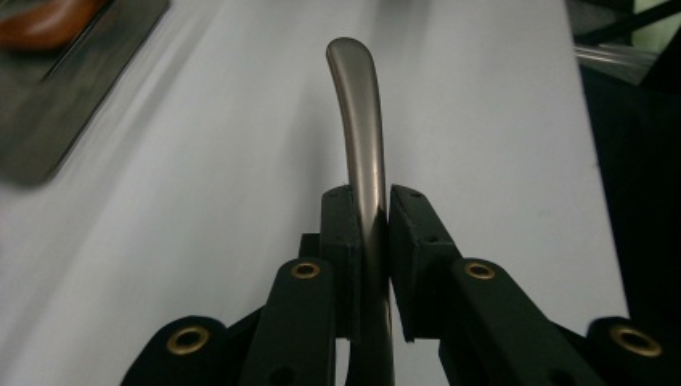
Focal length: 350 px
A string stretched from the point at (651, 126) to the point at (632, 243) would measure 10.2 cm.
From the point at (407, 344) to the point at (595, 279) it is 9.0 cm.
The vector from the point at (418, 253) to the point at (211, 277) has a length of 10.3 cm.
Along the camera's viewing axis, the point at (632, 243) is 25.4 cm out.
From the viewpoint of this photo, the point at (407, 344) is 13.2 cm away.
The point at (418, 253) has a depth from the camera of 7.2 cm.
